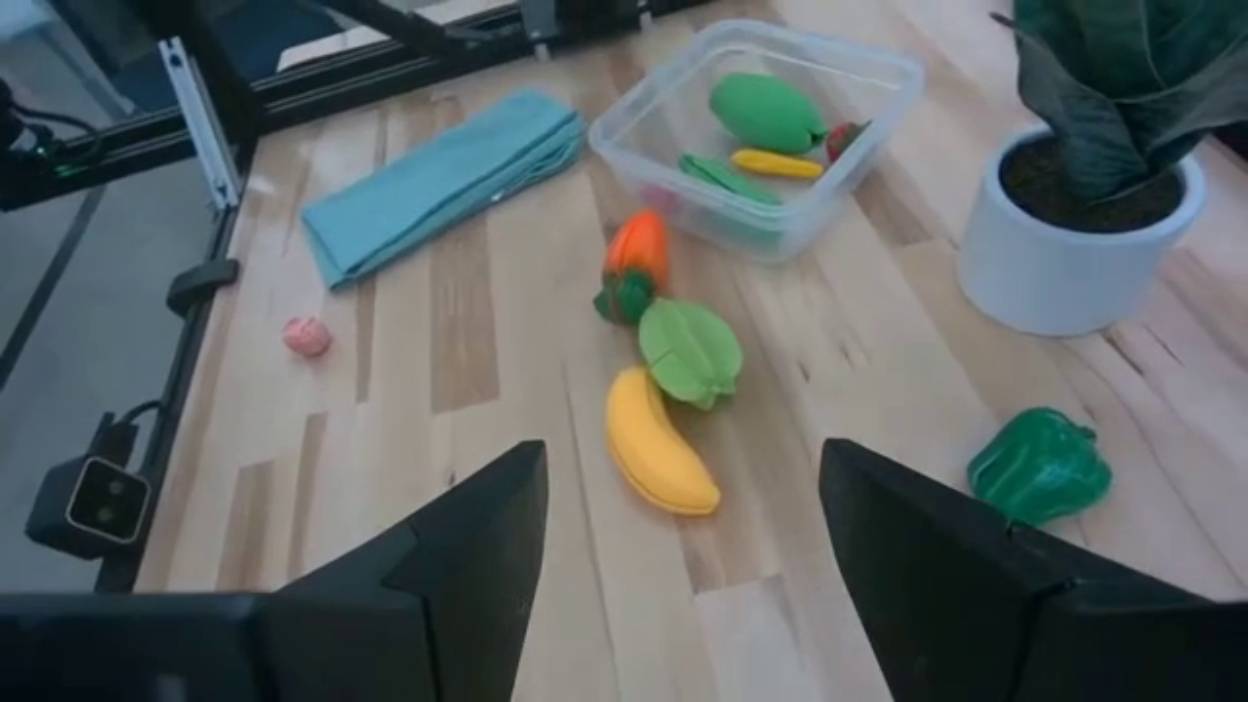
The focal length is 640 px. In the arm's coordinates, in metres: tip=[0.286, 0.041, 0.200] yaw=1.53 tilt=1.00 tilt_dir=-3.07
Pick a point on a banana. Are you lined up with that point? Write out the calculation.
Banana: pixel (665, 470)
Where the gripper would land, going straight down: (736, 680)
Offset right in the picture ≈ -0.025 m
Offset up in the picture ≈ 0.092 m
Picture right, in the arm's axes = (cos(yaw), sin(yaw)) = (cos(1.53), sin(1.53)) = (0.041, 0.999)
Picture up, in the arm's axes = (-sin(yaw), cos(yaw)) = (-0.999, 0.041)
Move = offset right × picture right + offset up × picture up = -0.025 × (0.041, 0.999) + 0.092 × (-0.999, 0.041) = (-0.093, -0.021) m
Target = tip + move = (0.286, 0.041) + (-0.093, -0.021) = (0.193, 0.020) m
Distance to move = √((-0.093)² + (-0.021)²) = 0.095 m
Lined up (within 0.02 m)? 0.095 ≥ 0.02, so no
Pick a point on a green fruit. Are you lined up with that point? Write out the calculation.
Green fruit: pixel (769, 116)
Where the gripper would land, going straight down: (736, 680)
Offset right in the picture ≈ 0.061 m
Offset up in the picture ≈ 0.353 m
Picture right, in the arm's axes = (cos(yaw), sin(yaw)) = (cos(1.53), sin(1.53)) = (0.041, 0.999)
Picture up, in the arm's axes = (-sin(yaw), cos(yaw)) = (-0.999, 0.041)
Move = offset right × picture right + offset up × picture up = 0.061 × (0.041, 0.999) + 0.353 × (-0.999, 0.041) = (-0.350, 0.075) m
Target = tip + move = (0.286, 0.041) + (-0.350, 0.075) = (-0.064, 0.116) m
Distance to move = √((-0.350)² + 0.075²) = 0.358 m
Lined up (within 0.02 m)? 0.358 ≥ 0.02, so no
